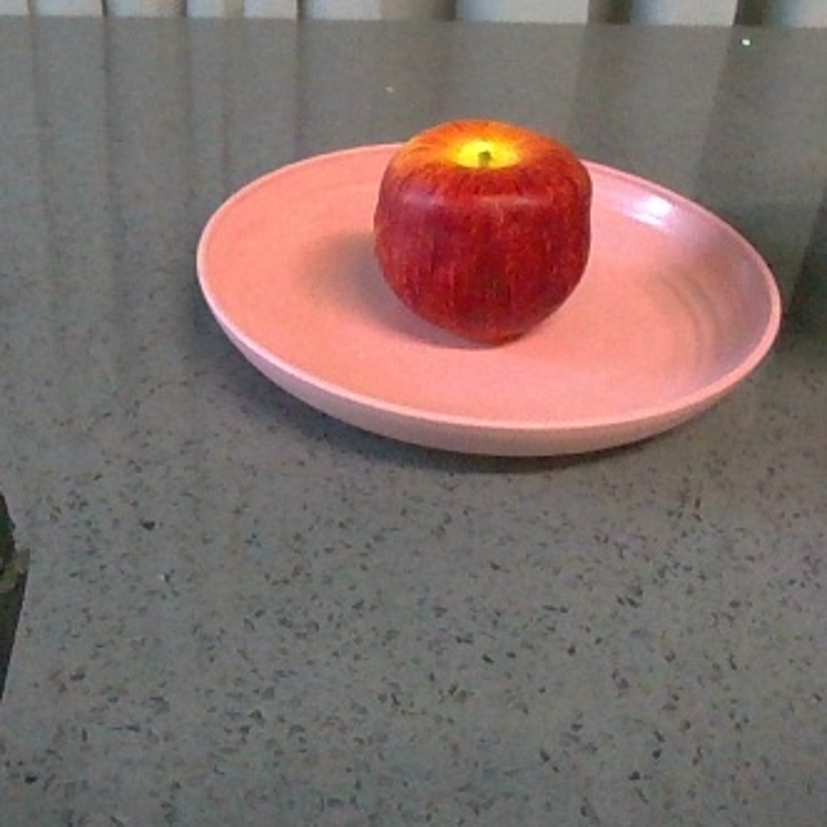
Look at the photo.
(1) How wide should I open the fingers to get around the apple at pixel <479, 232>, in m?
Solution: 0.069 metres
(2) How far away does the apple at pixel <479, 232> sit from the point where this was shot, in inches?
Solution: 11.9 inches
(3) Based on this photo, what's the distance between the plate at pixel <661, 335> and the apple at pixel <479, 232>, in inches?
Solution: 3.3 inches
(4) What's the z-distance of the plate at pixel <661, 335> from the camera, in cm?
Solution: 34.0 centimetres
